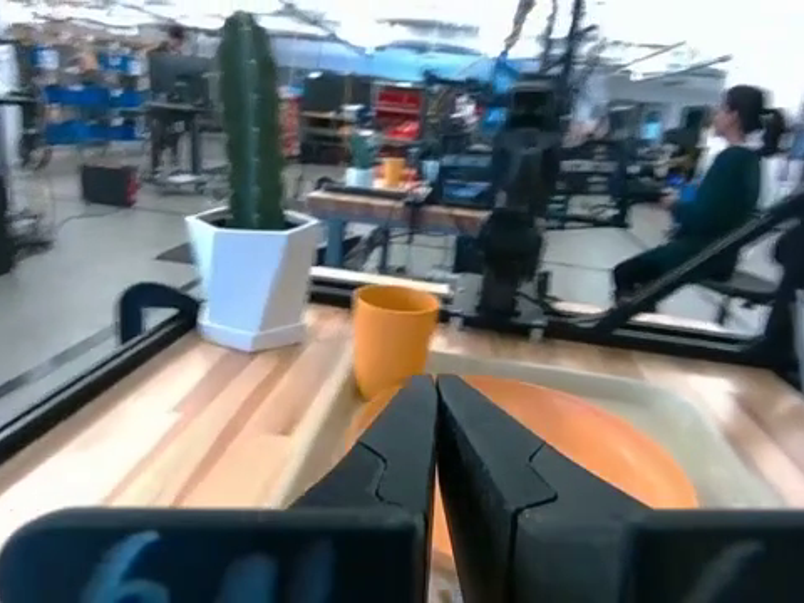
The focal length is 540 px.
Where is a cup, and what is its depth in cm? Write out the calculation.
Pixel: (394, 365)
Endpoints: (354, 342), (429, 342)
Span in the image = 429 − 354 = 75 px
True span ≈ 6.9 cm
Distance = focal length × true span ÷ span in the image = 540 × 6.9 ÷ 75 = 49.7 cm
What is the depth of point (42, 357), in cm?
230.6
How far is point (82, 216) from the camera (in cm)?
460.7
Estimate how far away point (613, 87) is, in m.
3.82
